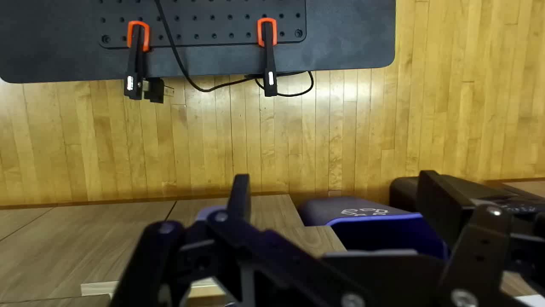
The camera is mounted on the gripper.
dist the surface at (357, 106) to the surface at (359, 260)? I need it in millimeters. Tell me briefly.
Taking depth into account, the surface at (357, 106) and the surface at (359, 260) are 1294 mm apart.

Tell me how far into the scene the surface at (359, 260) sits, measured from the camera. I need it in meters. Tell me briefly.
The depth of the surface at (359, 260) is 0.097 m.

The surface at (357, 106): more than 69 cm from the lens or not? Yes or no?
Yes.

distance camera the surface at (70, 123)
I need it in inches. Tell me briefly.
Measured from the camera, the surface at (70, 123) is 47.2 in away.

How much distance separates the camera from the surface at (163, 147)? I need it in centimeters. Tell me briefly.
From the viewpoint of this photo, the surface at (163, 147) is 125.6 cm away.

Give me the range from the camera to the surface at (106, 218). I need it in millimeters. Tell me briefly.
The camera sees the surface at (106, 218) at a depth of 1031 mm.

